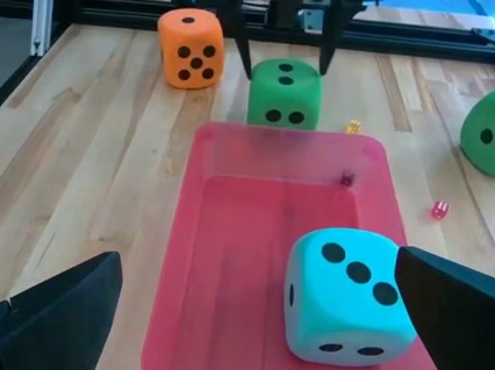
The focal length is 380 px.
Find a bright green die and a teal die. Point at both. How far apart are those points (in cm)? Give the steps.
Bright green die: pixel (286, 80), depth ≈ 40.8 cm
Teal die: pixel (348, 324), depth ≈ 23.7 cm
Offset in the image plane ≈ 21.1 cm
Depth offset = 40.8 - 23.7 = 17.1 cm
Straight-line distance = √(offset in the image plane² + depth offset²) = √(21.1² + 17.1²) = 27.2 cm
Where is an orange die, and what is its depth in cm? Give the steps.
Position in the image: (191, 33)
Edge pixels: (161, 52), (223, 43)
Apparent span = √((223 - 161)² + (52 - 43)²) = 63 px
Actual span ≈ 8.2 cm
Distance from the camera = focal length × actual span / apparent span = 380 × 8.2 / 63 = 49.5 cm
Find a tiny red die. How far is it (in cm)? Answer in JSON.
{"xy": [438, 212], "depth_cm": 39.5}
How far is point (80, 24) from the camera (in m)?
0.640
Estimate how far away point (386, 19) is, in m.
0.667
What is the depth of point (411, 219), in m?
0.396
